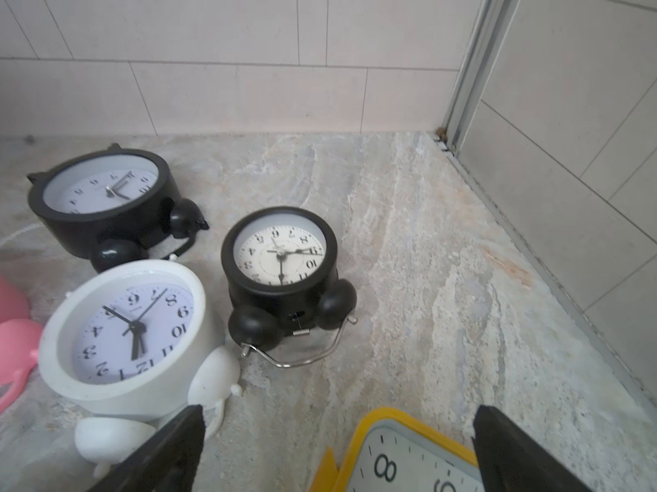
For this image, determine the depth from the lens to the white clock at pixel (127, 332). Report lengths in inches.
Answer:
6.6
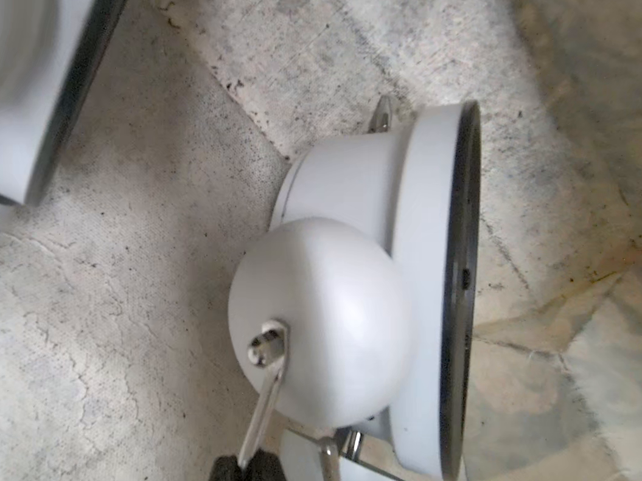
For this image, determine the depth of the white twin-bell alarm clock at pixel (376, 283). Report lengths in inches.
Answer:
5.0
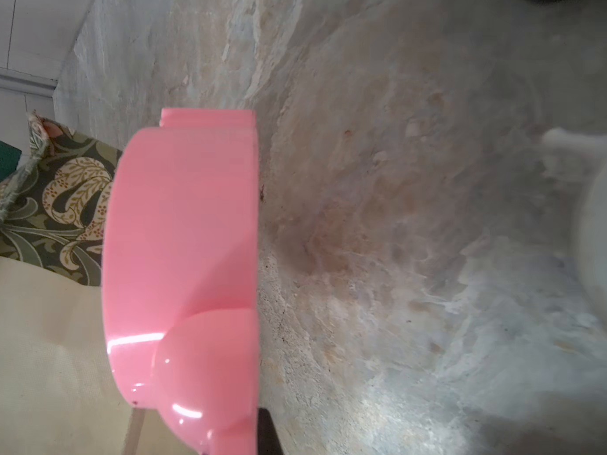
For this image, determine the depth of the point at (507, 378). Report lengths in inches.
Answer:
5.1
